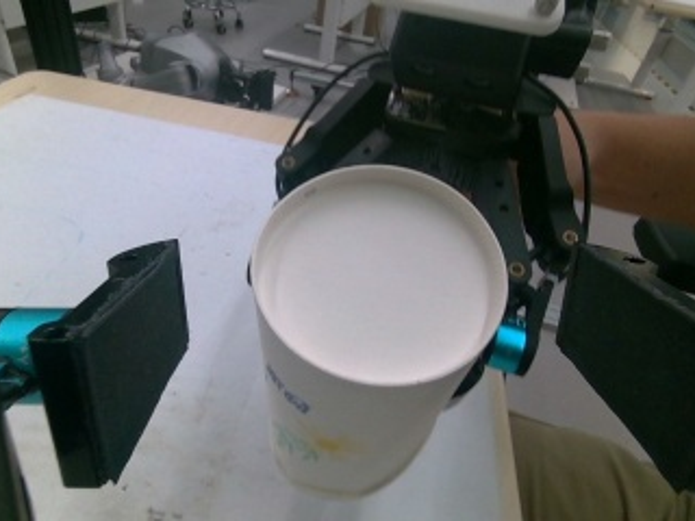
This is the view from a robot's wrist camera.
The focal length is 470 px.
[request] From where this photo was taken, how far away is pixel (422, 250) in cm? Roughly is fine.
[reply] I'd estimate 11 centimeters.
[request] For pixel (452, 207) and pixel (609, 300), which is farther from the camera?
[reply] I think pixel (452, 207).
[request] Give me the range from the camera to pixel (77, 44). In cm, please. Roughly is fine.
[reply] Roughly 120 centimeters from the viewpoint.
[request] Between pixel (452, 207) and pixel (361, 140), how far is it in cm? Roughly is fine.
[reply] roughly 9 centimeters
